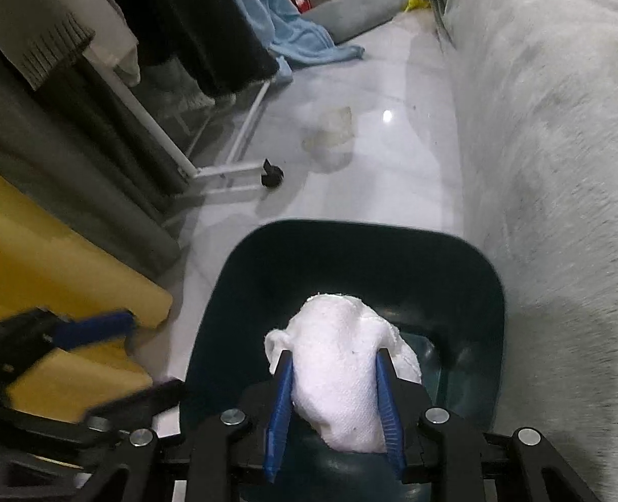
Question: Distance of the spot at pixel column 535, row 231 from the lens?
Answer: approx. 134 mm

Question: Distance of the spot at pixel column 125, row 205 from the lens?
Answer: approx. 519 mm

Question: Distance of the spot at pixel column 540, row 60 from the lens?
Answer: approx. 132 mm

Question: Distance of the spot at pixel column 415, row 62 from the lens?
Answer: approx. 770 mm

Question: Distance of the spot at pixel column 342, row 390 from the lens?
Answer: approx. 102 mm

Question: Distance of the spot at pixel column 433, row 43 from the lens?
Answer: approx. 805 mm

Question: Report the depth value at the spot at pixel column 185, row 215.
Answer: approx. 741 mm

